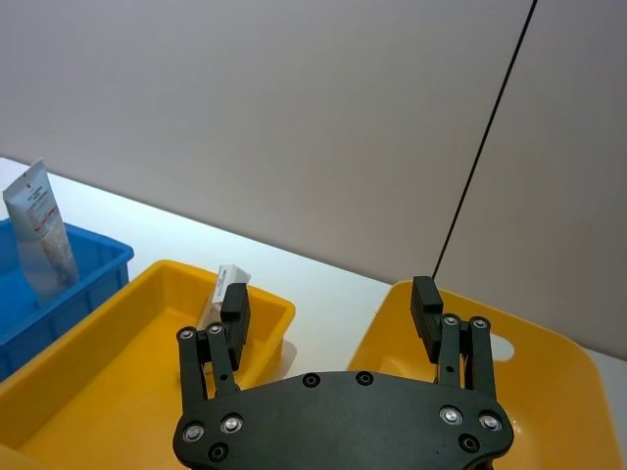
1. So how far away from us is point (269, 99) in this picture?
It's about 0.536 metres away.
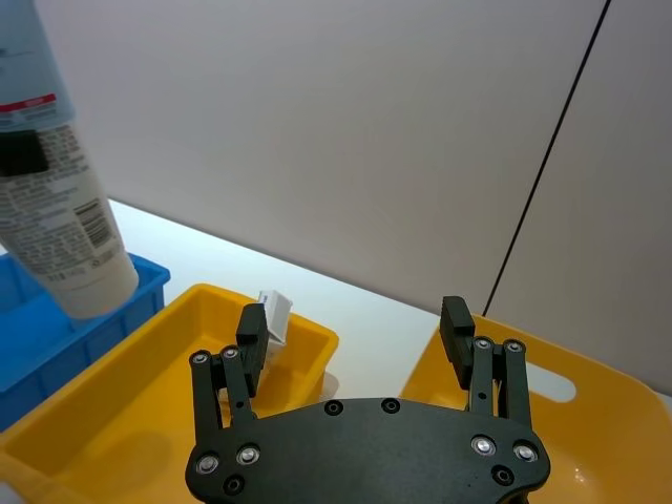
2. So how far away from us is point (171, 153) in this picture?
It's about 0.663 metres away.
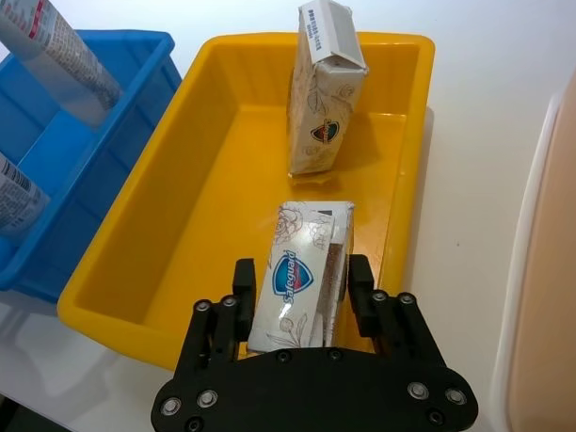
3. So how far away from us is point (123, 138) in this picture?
It's about 0.291 metres away.
